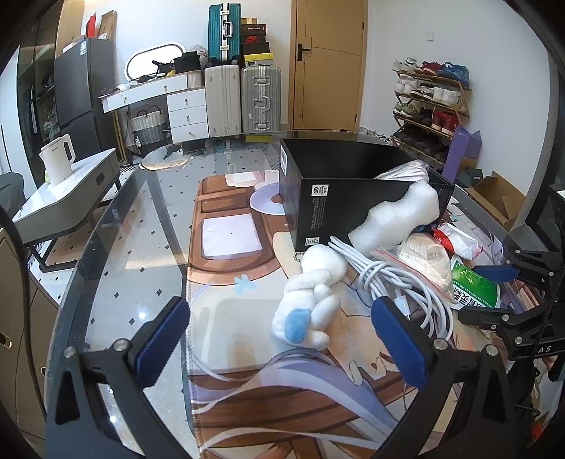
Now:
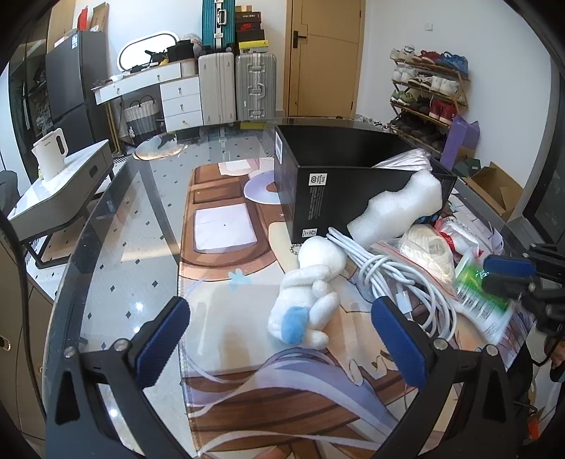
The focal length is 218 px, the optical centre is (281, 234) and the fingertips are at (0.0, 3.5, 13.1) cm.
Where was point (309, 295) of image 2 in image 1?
[311, 298]
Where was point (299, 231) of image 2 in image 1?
[303, 239]
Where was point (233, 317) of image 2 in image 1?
[238, 319]
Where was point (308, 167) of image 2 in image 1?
[310, 179]
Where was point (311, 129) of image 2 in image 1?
[314, 142]
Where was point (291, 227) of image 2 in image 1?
[295, 236]
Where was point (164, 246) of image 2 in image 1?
[169, 255]
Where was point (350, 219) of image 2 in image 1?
[351, 228]
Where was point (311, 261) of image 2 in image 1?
[314, 266]
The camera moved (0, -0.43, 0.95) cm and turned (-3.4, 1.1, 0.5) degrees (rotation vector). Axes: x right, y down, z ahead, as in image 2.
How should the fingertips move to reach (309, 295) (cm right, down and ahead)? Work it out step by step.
Same point in image 1: (311, 298)
Lens distortion: small
Corrected for the turn = (311, 298) rotated by (3.4, -1.1, -0.5) degrees = (307, 284)
Disparity in y = 284 - 295 = -11 px
Pixels from centre = 284 - 234 = 50 px
Depth = (focal length × move down - pixels from centre × move ahead) / disparity = (218 × (-0.43) - 50 × 0.95) / (-11) = (-93.74 - 47.5) / (-11) = -141.24 / (-11) = 12.8 cm
Right of the camera = (x - centre x) × depth / focal length = (309 - 281) × 12.8 / 218 = 1.6 cm
Down from the camera = (y - centre y) × depth / focal length = (295 - 234) × 12.8 / 218 = 3.6 cm
Offset = (right, down, depth) - fingertips = (1.6, 3.6, 12.8) - (0.0, 3.5, 13.1) = (1.6, 0.1, -0.3) cm
Between the fingers? yes
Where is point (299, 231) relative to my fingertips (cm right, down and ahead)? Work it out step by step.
Same point in image 1: (303, 239)
Lens distortion: small
Corrected for the turn = (303, 239) rotated by (3.4, -1.1, -0.5) degrees = (299, 226)
Disparity in y = 226 - 231 = -5 px, too small to triangulate
Estimated depth ≈ 18.2 cm
Right of the camera = (x - centre x) × depth / focal length = (299 - 281) × 18.2 / 218 = 1.5 cm
Down from the camera = (y - centre y) × depth / focal length = (231 - 234) × 18.2 / 218 = -0.3 cm
Offset = (right, down, depth) - fingertips = (1.5, -0.3, 18.2) - (0.0, 3.5, 13.1) = (1.5, -3.8, 5.1) cm
Between the fingers? no
